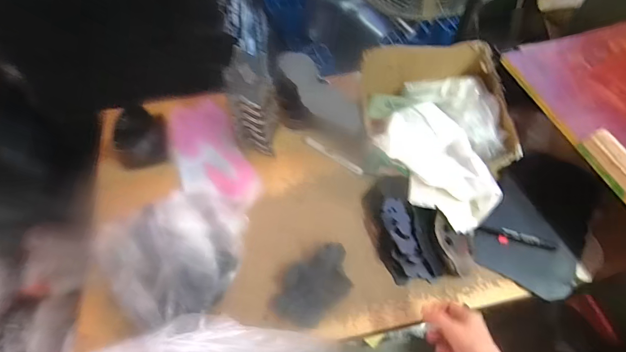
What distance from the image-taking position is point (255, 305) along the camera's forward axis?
1.947 feet

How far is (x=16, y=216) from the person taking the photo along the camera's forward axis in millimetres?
1394

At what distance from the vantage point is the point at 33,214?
4.688 feet

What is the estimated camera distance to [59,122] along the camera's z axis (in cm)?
127.4

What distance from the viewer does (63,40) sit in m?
1.17

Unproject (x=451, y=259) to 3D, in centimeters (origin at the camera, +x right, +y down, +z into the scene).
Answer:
(24.3, 14.6, 60.3)

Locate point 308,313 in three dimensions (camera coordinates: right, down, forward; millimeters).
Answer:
(-7, 231, 581)

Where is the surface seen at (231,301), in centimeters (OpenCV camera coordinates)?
(-13.8, 21.3, 58.4)

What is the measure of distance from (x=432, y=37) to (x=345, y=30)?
0.36 meters

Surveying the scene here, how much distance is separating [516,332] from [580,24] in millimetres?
1092

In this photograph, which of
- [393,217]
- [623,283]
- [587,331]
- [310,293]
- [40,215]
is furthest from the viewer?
[40,215]

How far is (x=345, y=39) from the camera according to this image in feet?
4.81

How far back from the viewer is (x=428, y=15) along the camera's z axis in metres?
1.39

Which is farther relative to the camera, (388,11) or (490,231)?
(388,11)

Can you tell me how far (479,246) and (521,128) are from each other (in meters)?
0.32

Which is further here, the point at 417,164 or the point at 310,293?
the point at 417,164

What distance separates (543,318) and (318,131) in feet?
3.78

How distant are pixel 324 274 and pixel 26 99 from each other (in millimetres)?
1176

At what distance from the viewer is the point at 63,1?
1100mm

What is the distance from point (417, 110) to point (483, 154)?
16.8cm

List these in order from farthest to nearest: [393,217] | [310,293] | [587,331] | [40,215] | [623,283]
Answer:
[40,215] > [587,331] > [623,283] > [393,217] > [310,293]

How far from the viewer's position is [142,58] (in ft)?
4.07

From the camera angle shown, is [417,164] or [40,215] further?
[40,215]
